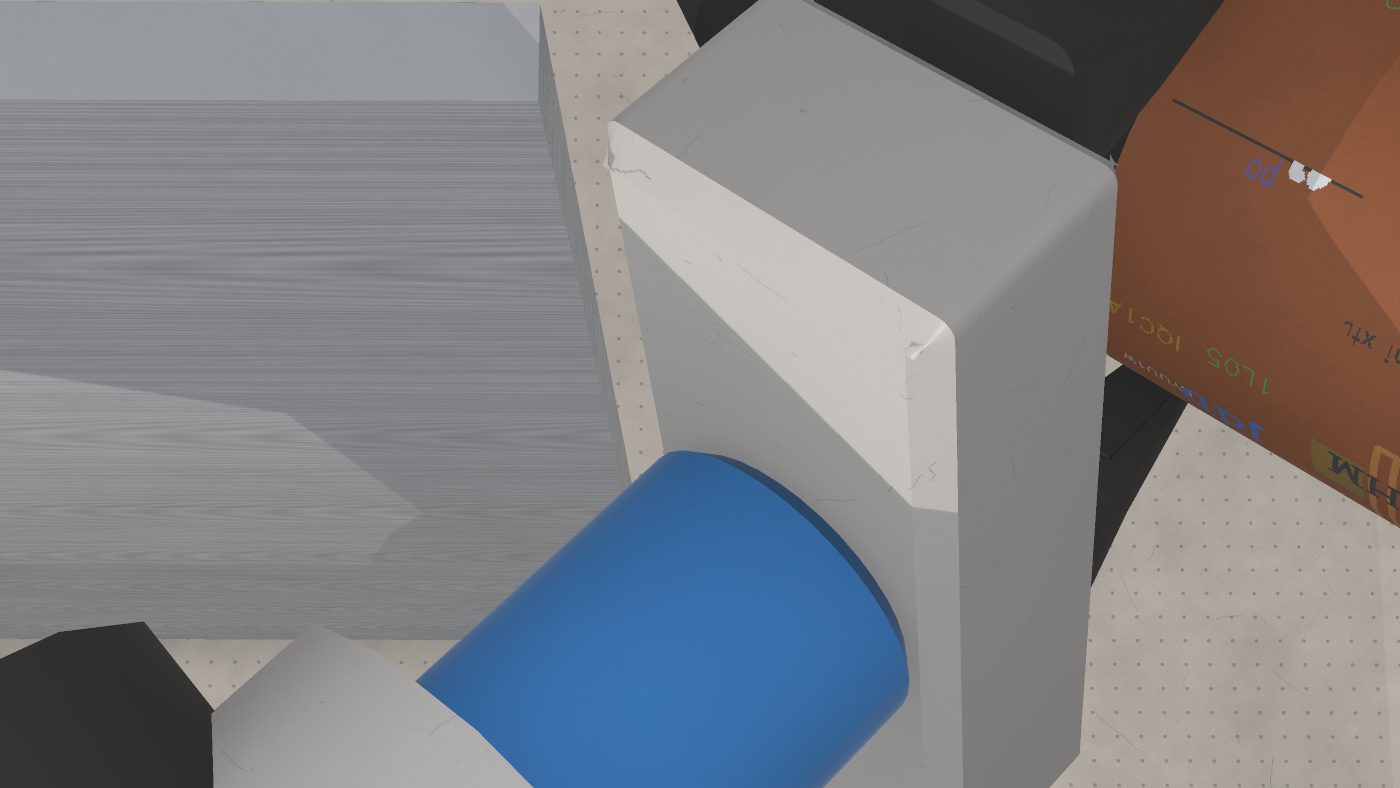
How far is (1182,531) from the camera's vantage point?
1.545 m

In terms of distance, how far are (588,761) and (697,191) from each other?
2.83 inches

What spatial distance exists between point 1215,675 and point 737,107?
52.03 inches

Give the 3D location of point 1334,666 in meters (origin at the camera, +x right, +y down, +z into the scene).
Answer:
(0.439, 0.189, 1.526)

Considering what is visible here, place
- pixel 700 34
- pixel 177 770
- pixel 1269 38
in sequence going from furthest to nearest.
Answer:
pixel 700 34
pixel 1269 38
pixel 177 770

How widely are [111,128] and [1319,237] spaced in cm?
24.4

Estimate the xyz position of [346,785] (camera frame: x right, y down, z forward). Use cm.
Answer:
(-4.1, 4.5, 25.6)

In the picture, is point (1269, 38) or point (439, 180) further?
point (439, 180)

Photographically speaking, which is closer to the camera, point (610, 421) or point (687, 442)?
point (687, 442)

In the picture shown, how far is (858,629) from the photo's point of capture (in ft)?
0.955

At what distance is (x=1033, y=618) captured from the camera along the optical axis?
31.7 cm

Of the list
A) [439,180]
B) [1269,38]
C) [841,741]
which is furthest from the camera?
[439,180]

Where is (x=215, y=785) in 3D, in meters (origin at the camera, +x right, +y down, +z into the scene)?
(-0.057, 0.046, 0.260)

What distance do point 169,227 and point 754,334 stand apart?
10.64 inches

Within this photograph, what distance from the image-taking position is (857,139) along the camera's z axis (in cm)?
26.7

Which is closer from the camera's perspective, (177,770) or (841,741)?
(177,770)

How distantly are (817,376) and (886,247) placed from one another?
0.022m

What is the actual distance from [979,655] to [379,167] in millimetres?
207

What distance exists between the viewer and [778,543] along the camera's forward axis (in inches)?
11.40

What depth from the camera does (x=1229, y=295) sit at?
0.321 m

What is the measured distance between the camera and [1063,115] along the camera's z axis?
0.909ft

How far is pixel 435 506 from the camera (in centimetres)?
92.8

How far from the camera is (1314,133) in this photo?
0.309m
